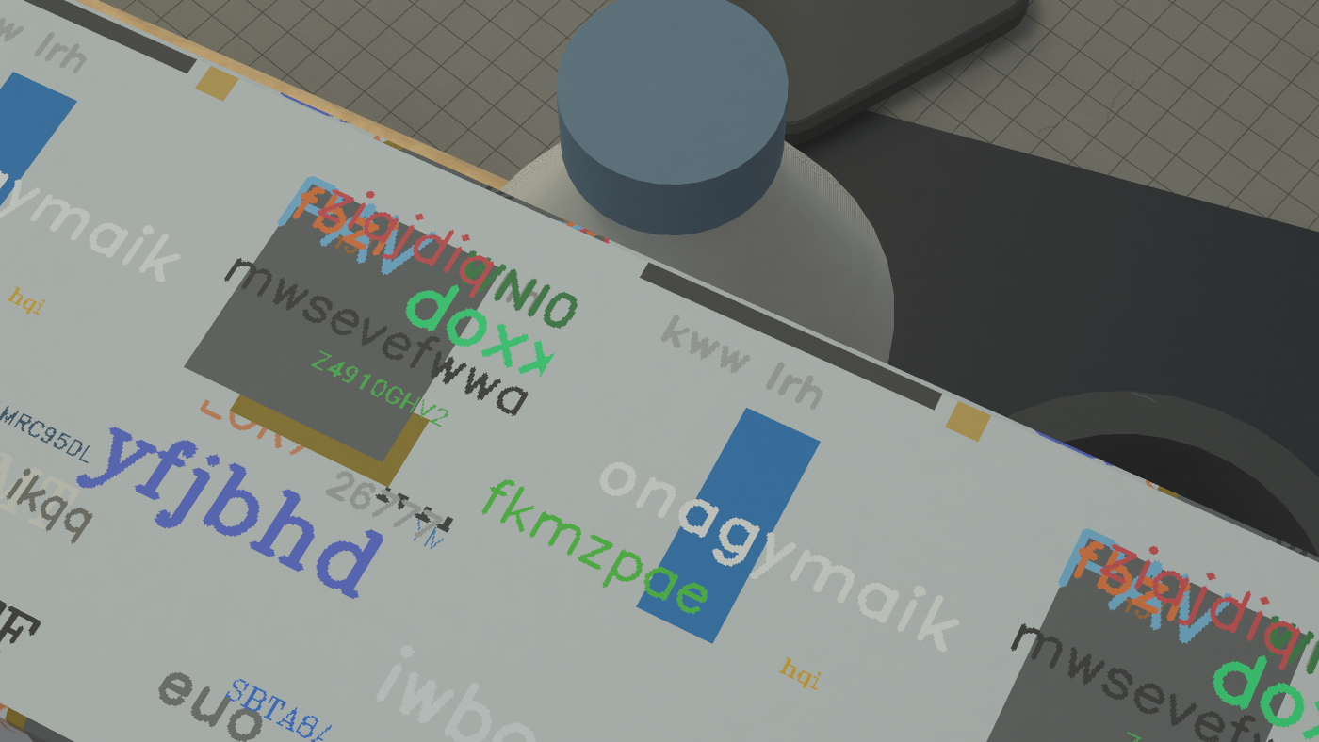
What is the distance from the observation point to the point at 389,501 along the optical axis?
0.190 m

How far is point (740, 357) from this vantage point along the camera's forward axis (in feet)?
0.642

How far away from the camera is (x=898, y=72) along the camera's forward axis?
540mm

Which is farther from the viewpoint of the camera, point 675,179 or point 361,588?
point 675,179

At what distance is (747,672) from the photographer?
18.4cm

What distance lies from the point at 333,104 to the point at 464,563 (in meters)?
0.348

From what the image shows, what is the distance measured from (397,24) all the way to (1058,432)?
0.604 ft

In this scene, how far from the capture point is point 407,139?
1.695 ft

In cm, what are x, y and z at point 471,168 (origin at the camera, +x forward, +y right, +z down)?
(51.3, -4.0, -4.3)

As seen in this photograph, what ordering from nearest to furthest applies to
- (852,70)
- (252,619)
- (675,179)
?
(252,619), (675,179), (852,70)

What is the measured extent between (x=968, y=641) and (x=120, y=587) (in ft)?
0.215

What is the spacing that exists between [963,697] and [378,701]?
1.74 inches

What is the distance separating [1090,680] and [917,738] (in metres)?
0.014

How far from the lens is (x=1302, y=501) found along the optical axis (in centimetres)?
47.5

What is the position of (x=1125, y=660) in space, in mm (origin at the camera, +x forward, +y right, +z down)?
(184, 35, 22)

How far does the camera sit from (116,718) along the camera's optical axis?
18.2 cm

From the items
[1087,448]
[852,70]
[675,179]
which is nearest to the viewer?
[675,179]

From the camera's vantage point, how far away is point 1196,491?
0.496 m

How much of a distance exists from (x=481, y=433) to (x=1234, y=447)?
31.5cm

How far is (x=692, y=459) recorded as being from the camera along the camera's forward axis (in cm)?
19.2

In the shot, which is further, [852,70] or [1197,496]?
[852,70]

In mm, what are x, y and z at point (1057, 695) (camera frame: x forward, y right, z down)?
(183, 30, 25)

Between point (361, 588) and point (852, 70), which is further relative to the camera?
point (852, 70)
